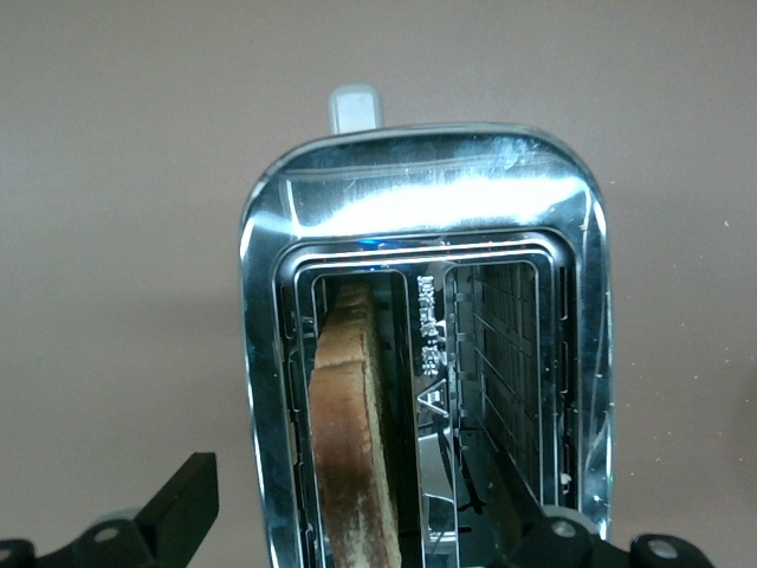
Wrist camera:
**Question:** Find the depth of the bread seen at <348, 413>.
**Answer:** 14.2 cm

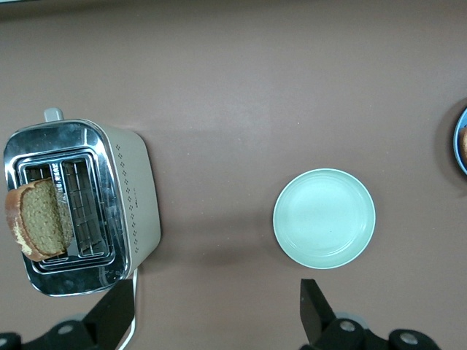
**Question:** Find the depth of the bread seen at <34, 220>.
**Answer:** 36.0 cm

